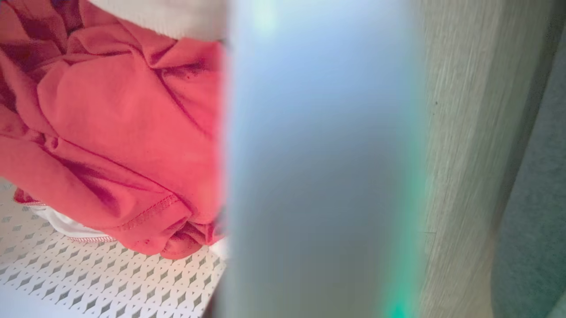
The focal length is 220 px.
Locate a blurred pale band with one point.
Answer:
(318, 159)

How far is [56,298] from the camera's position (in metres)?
0.17

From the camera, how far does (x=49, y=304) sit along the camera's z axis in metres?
0.16

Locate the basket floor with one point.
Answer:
(88, 278)

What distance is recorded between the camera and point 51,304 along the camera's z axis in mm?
163
